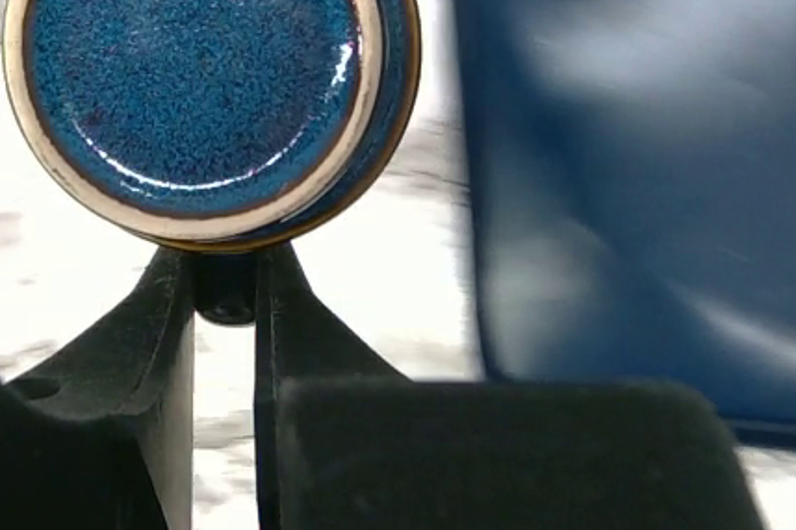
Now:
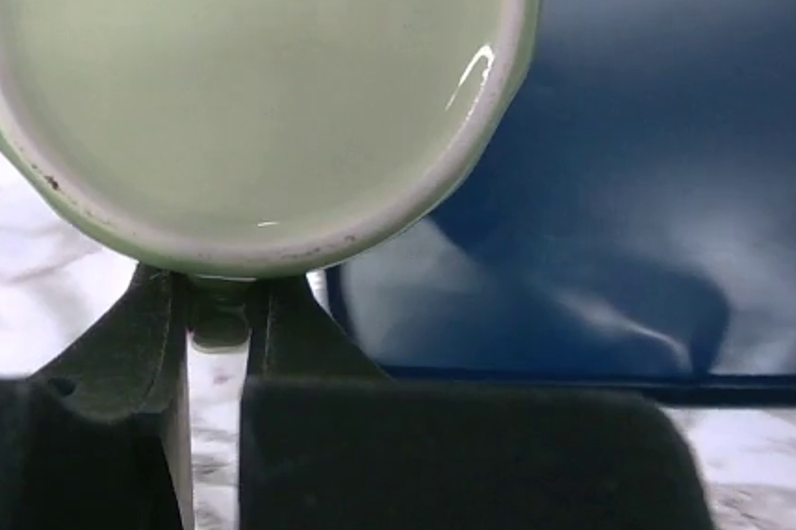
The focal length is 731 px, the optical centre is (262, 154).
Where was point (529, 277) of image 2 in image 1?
[711, 299]
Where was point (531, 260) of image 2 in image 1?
[715, 280]
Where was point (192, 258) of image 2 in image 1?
moved
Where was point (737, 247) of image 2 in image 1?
out of view
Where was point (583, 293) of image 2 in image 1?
[778, 322]
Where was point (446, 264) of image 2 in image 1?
[611, 279]
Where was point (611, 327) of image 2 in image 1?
out of view
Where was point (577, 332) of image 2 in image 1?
[768, 367]
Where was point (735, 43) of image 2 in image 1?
out of view
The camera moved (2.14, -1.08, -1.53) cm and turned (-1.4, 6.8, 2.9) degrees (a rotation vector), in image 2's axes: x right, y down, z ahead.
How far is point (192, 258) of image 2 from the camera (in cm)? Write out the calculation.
In image 1: it moved, so can't triangulate
Depth by eye ≈ 9.9 cm
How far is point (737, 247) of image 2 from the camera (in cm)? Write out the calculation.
In image 1: out of view, so can't triangulate
Depth by eye ≈ 24.4 cm
